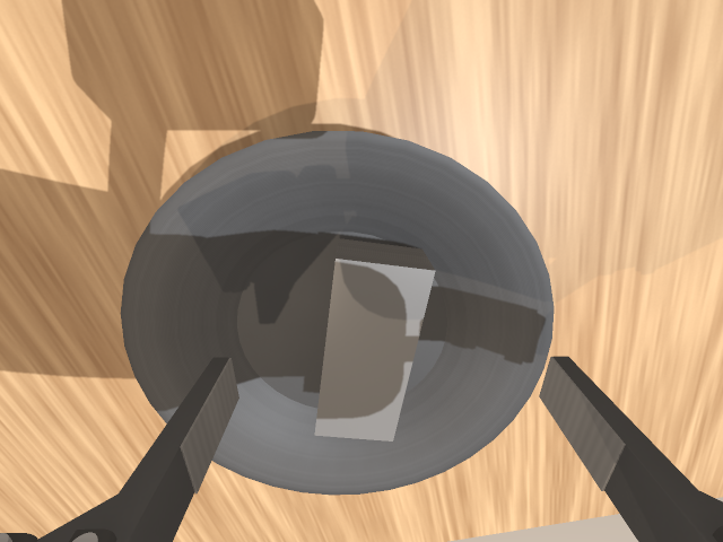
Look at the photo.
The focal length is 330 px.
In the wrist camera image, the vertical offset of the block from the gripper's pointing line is 1.0 cm up.
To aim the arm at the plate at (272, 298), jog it 4.5 cm to the left and 1.3 cm up.
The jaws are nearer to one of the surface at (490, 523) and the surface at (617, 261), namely the surface at (617, 261).
